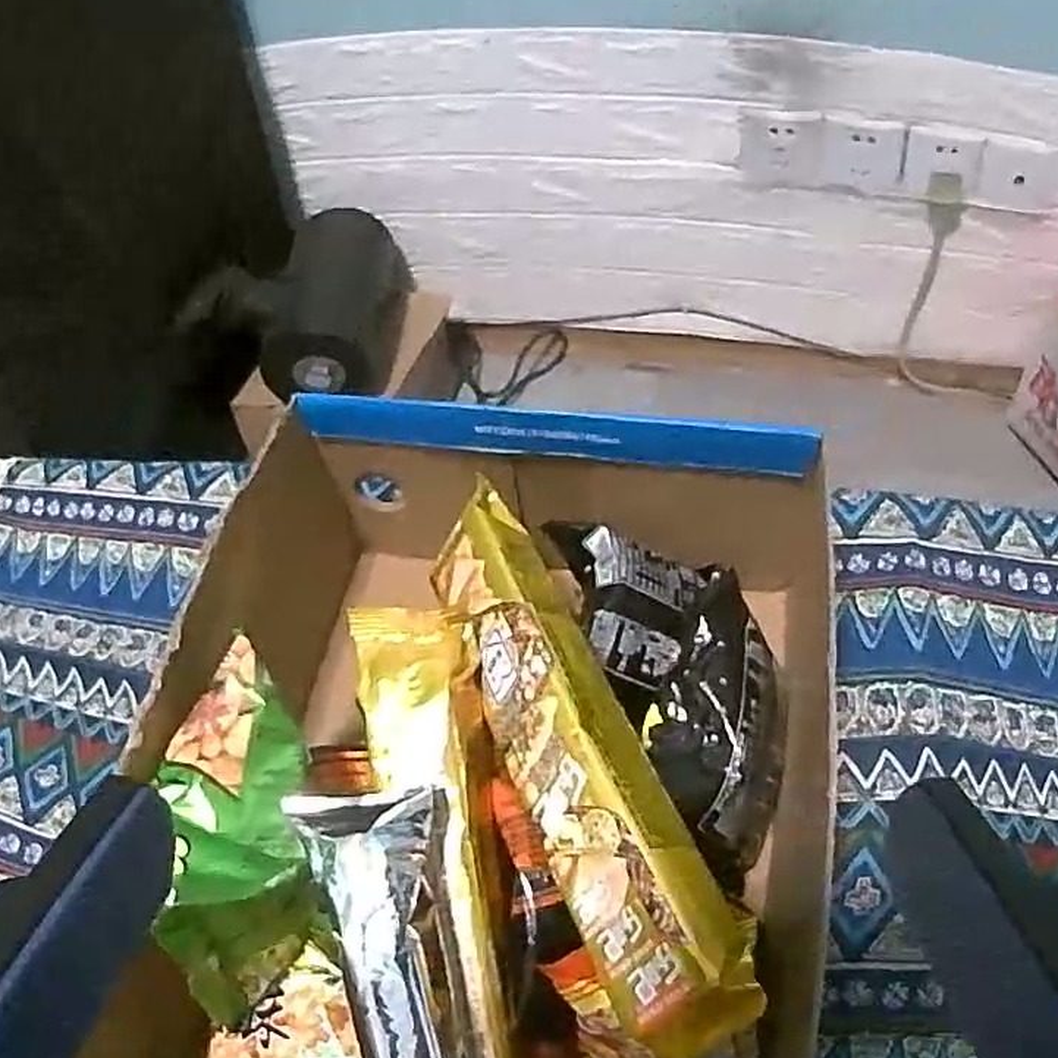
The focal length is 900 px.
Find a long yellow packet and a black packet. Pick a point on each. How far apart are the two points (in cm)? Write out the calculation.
Long yellow packet: pixel (592, 801), depth ≈ 25.3 cm
Black packet: pixel (680, 684), depth ≈ 31.7 cm
Gap across the image ≈ 4.3 cm
Depth gap = 31.7 − 25.3 = 6.4 cm
Distance = √(gap across the image² + depth gap²) = √(4.3² + 6.4²) = 7.7 cm
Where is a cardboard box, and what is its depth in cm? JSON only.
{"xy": [562, 435], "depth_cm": 35.8}
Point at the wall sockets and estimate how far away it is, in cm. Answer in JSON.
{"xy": [885, 156], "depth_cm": 80.2}
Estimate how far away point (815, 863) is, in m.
0.25
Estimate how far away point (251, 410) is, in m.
0.92
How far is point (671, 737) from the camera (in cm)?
30.7
